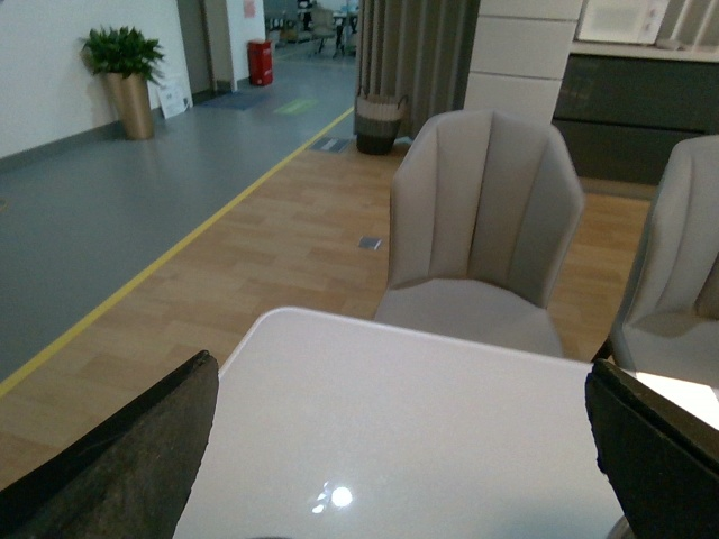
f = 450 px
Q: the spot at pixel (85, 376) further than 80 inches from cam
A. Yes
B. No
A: B.
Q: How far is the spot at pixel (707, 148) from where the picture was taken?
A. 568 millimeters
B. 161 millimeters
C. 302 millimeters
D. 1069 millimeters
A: D.
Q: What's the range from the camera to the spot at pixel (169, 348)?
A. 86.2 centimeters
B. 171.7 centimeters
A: B.
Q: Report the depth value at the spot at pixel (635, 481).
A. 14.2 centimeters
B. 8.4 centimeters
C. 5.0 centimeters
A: B.
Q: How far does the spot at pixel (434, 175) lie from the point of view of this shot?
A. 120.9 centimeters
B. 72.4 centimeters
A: A.
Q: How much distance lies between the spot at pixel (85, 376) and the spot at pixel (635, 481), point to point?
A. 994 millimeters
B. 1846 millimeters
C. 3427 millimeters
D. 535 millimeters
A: B.
